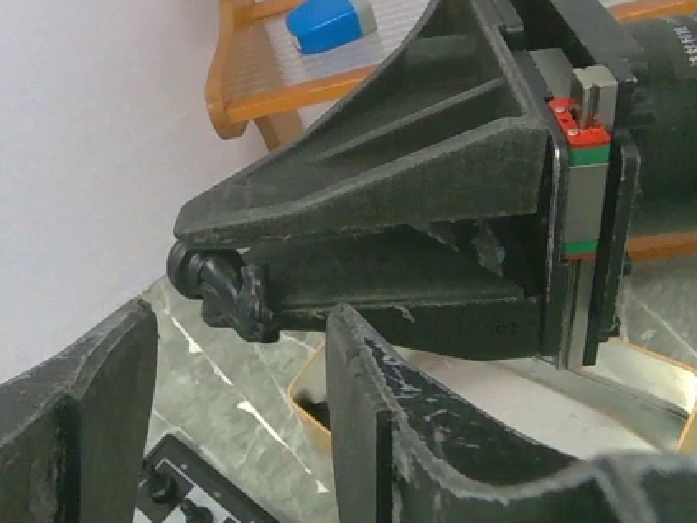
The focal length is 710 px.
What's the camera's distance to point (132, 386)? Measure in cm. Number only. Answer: 12.2
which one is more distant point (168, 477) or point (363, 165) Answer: point (168, 477)
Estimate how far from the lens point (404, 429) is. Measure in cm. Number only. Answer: 8.6
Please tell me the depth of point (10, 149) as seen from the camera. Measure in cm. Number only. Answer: 46.8
